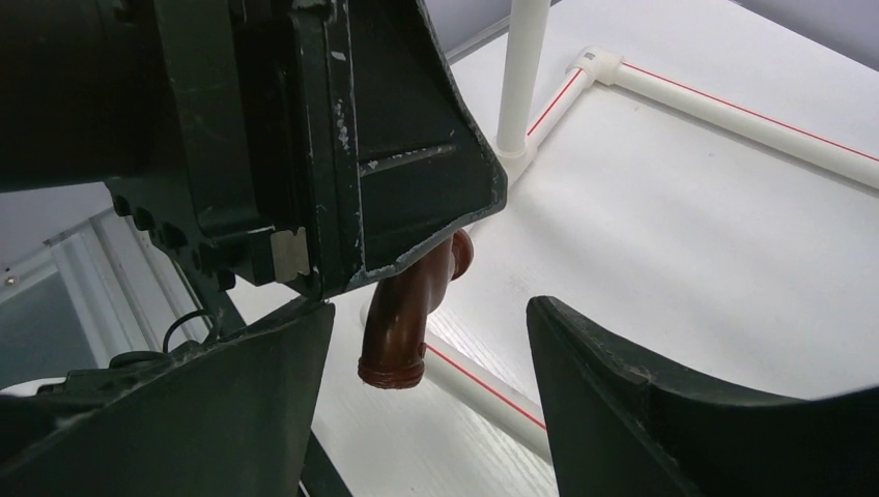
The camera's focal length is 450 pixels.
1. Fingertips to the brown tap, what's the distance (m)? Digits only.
0.018
